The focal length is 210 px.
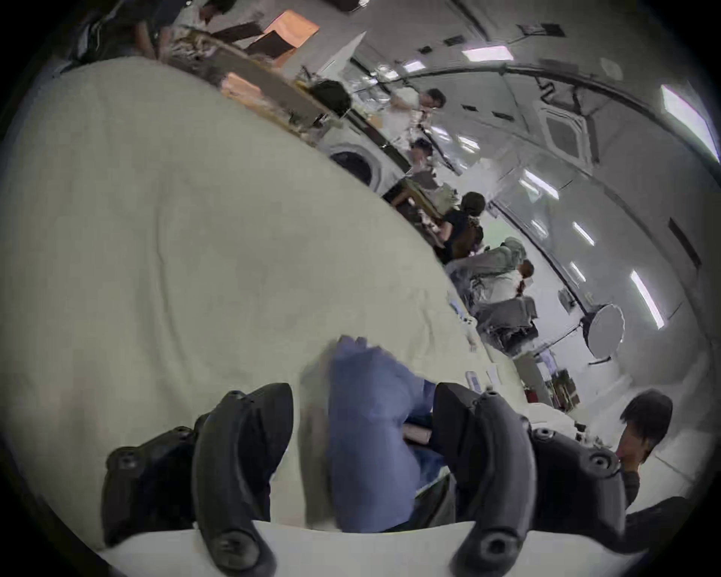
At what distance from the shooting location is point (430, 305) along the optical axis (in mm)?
587

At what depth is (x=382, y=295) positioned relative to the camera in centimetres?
39.8

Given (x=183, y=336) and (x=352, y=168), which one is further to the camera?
(x=352, y=168)

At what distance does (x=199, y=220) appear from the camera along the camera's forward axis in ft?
0.59

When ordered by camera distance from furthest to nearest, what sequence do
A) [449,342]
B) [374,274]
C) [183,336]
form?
1. [449,342]
2. [374,274]
3. [183,336]

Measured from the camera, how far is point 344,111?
94.7cm

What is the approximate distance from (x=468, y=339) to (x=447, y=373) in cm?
36.4

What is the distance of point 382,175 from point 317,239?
3.905 ft

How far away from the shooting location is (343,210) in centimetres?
52.3

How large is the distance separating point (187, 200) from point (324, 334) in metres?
0.23

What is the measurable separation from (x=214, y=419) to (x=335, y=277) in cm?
26.7

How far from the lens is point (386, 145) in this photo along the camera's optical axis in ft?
3.76

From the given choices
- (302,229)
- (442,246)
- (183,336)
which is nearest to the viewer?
(183,336)

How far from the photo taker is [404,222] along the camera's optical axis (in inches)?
46.51

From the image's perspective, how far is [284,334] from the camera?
0.19 m

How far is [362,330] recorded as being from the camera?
29.0cm

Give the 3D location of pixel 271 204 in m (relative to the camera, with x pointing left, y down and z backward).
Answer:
(0.141, -0.134, -0.302)

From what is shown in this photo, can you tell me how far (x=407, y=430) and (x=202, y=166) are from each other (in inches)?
17.64

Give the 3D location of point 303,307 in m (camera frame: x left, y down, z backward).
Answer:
(0.064, 0.021, -0.234)

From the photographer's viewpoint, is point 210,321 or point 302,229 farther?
point 302,229

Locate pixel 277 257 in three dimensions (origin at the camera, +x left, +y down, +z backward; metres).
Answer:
(0.102, -0.040, -0.248)

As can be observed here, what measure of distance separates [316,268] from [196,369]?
0.21 metres

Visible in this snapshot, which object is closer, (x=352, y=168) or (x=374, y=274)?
(x=374, y=274)
